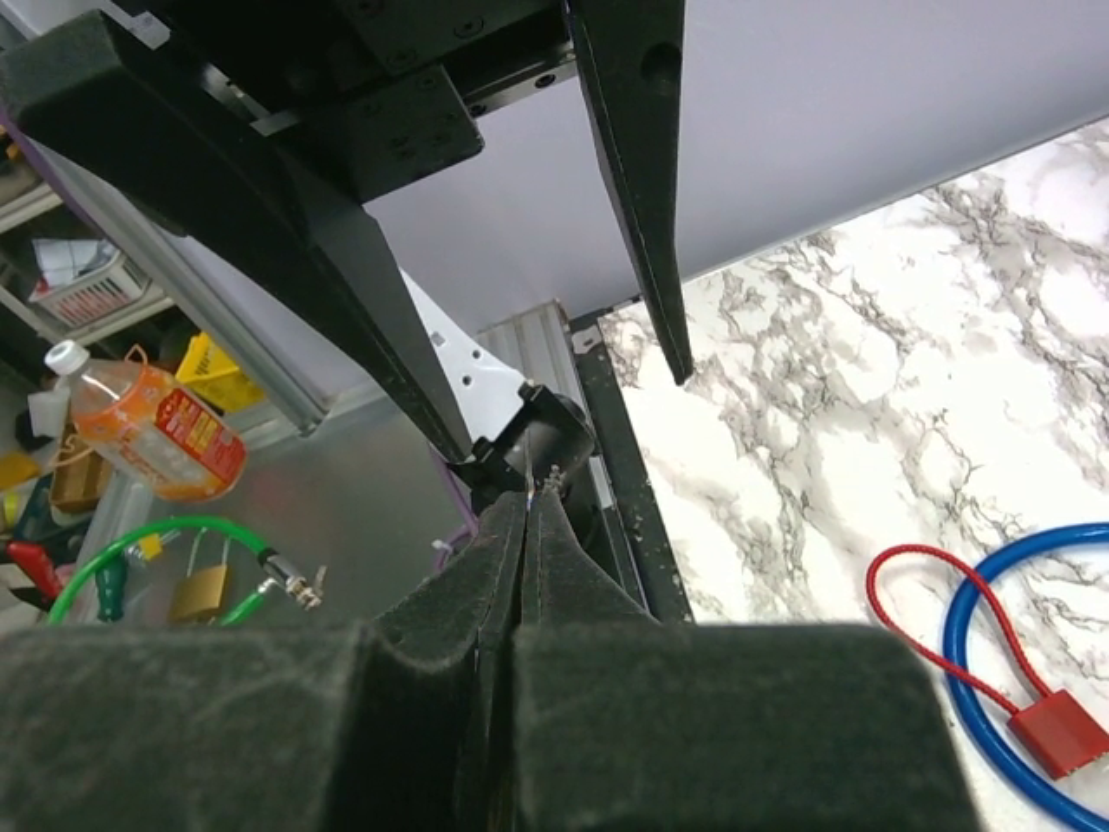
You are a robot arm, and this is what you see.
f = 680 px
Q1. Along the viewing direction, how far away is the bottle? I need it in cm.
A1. Approx. 62 cm.

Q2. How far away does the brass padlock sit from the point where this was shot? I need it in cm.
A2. Approx. 62 cm.

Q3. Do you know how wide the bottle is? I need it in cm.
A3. Approx. 10 cm.

